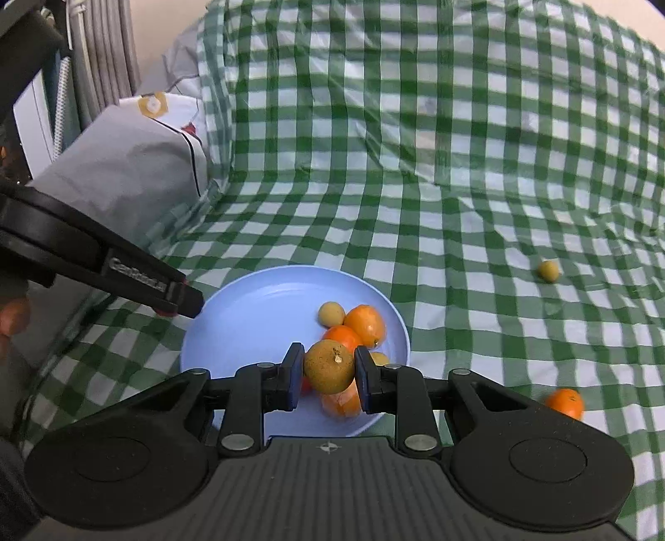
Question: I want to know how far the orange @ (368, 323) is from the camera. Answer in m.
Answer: About 0.263 meters.

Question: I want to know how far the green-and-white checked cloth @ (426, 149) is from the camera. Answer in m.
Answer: About 0.463 meters.

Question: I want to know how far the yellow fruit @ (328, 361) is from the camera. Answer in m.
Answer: About 0.126 meters.

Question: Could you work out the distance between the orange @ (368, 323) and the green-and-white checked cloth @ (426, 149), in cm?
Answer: Looks like 34.5 centimeters.

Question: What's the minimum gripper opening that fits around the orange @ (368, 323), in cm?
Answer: Around 3.7 centimeters, I'd say.

